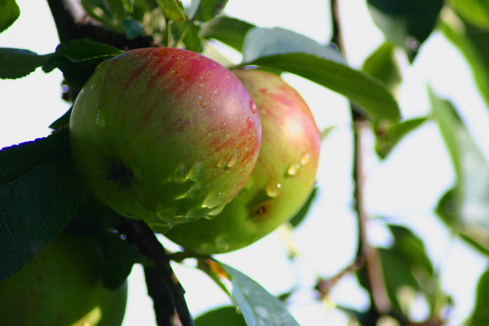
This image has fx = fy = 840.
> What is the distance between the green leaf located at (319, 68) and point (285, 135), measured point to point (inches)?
1.7 inches
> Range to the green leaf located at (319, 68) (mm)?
371 millimeters
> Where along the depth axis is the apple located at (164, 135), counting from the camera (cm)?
28.8 centimeters
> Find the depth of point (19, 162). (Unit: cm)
31.1 centimeters
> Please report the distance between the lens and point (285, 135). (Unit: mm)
343 millimeters
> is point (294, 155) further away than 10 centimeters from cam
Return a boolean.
true
